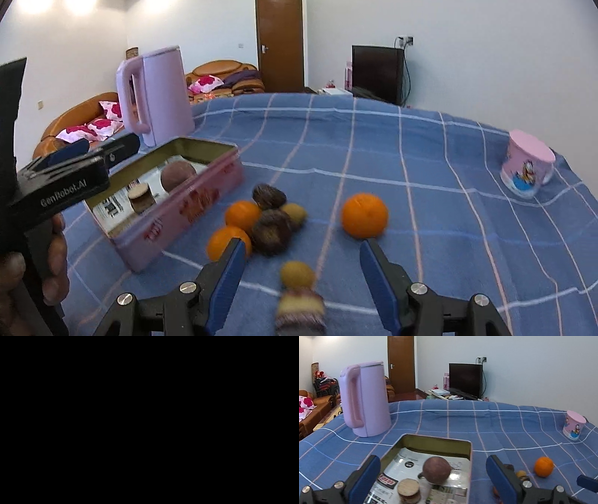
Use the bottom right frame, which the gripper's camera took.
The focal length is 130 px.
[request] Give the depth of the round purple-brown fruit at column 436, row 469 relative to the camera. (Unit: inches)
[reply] about 7.7 in
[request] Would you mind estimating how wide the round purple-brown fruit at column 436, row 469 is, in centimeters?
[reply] about 4.5 cm
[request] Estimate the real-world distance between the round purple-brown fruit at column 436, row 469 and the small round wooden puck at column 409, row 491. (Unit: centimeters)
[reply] about 5.4 cm
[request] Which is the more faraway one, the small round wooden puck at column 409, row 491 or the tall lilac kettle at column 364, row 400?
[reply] the tall lilac kettle
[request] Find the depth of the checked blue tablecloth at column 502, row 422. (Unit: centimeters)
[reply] about 40.6 cm
